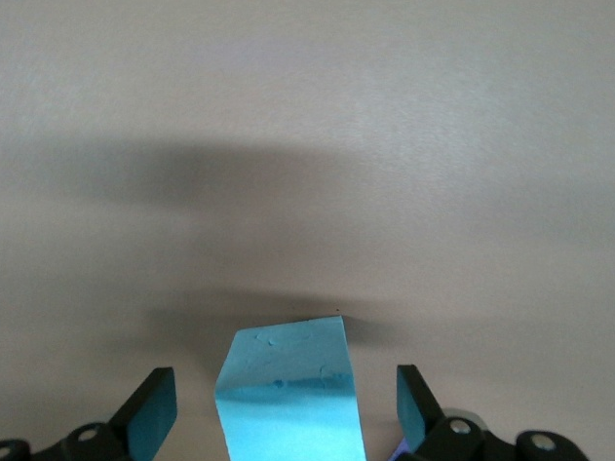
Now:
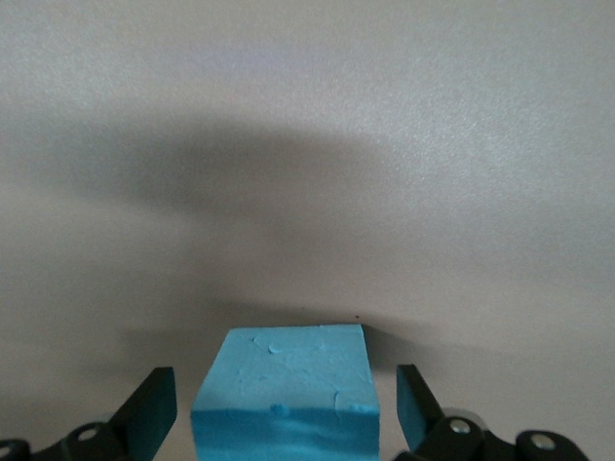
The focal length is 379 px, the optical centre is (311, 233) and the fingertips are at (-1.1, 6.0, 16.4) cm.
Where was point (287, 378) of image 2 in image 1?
[285, 361]
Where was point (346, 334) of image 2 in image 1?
[329, 325]
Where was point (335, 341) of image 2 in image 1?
[321, 331]
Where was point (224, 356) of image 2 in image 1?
[235, 350]
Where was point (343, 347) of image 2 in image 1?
[327, 335]
